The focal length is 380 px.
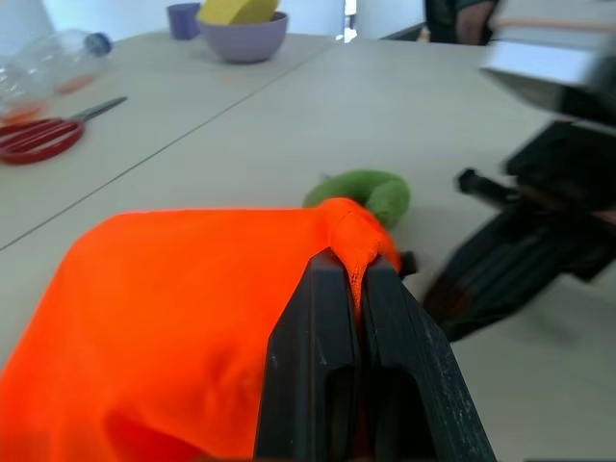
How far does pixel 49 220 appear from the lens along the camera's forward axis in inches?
10.13

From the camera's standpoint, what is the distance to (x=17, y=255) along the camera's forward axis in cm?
22.9

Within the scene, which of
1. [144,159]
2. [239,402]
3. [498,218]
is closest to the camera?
[239,402]

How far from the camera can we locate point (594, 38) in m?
0.103

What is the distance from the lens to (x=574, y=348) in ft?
0.512

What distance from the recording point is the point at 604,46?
0.333 feet

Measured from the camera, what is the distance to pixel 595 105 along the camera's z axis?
0.115m

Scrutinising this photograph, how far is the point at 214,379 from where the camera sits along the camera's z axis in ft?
0.353

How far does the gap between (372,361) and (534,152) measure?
0.435 feet

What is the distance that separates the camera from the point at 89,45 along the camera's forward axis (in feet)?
1.713

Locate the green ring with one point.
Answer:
(365, 192)

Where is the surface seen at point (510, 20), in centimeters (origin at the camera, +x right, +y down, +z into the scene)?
(6.4, -6.8, 11.7)

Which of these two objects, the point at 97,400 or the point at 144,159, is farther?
the point at 144,159

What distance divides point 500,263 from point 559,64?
72 mm

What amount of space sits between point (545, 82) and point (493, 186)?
0.060m

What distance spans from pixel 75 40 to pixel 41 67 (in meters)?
0.105

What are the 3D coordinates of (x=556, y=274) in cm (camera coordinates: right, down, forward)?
(9.5, 1.5, 14.2)

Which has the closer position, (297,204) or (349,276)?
(349,276)
